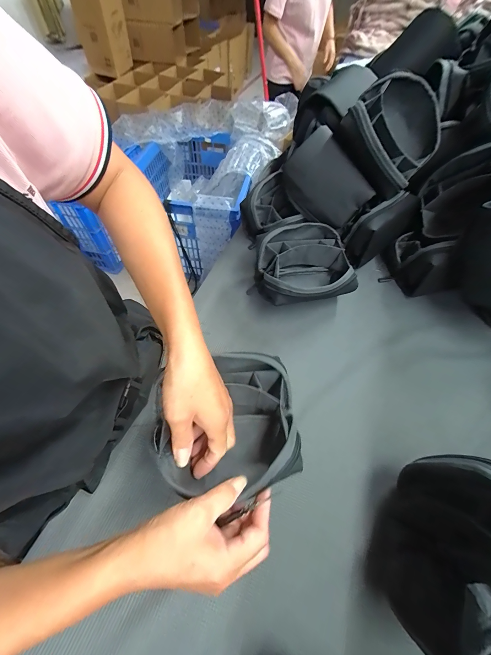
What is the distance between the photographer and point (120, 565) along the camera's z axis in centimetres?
17.9

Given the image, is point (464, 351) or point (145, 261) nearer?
point (145, 261)

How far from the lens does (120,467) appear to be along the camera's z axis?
0.339 metres

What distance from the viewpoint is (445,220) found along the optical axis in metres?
0.517

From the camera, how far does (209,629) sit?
0.270m

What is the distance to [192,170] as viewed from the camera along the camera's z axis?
2.150 meters

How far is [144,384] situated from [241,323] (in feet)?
0.659

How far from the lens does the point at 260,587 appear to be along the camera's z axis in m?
0.288

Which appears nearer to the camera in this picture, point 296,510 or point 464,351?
point 296,510

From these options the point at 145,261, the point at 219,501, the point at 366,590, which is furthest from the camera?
the point at 366,590

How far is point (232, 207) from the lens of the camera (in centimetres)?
124.0

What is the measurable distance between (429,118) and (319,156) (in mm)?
204

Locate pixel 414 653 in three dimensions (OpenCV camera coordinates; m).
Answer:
(0.160, 0.308, 0.242)

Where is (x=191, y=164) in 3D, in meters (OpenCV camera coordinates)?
(-0.448, -1.347, 2.118)

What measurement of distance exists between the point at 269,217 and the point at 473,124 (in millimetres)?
381

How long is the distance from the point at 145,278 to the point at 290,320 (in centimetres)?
29.5

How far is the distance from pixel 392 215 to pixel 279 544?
1.830ft

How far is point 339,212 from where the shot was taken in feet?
1.579

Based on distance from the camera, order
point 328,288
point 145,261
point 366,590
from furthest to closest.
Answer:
point 328,288, point 366,590, point 145,261

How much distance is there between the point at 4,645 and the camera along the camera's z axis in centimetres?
16.3

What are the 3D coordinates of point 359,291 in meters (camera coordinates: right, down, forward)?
(0.234, -0.074, 0.525)

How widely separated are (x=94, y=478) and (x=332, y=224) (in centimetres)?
54.2

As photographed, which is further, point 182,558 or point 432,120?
point 432,120
